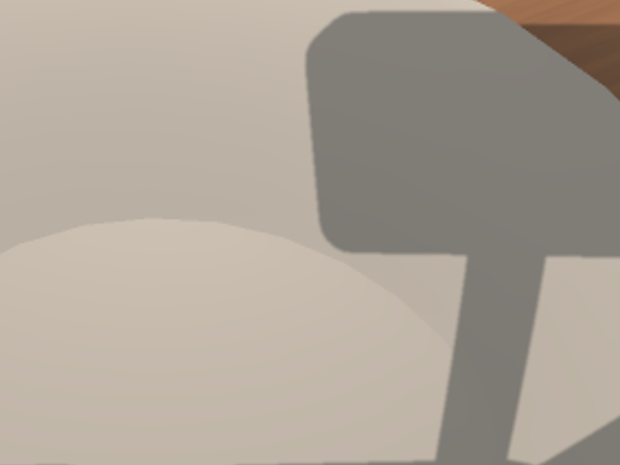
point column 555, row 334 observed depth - 20 centimeters
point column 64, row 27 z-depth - 18 centimeters
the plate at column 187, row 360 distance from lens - 20 centimeters
